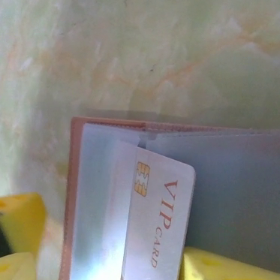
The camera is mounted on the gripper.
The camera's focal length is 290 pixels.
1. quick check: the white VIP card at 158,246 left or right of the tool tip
Hmm, right.
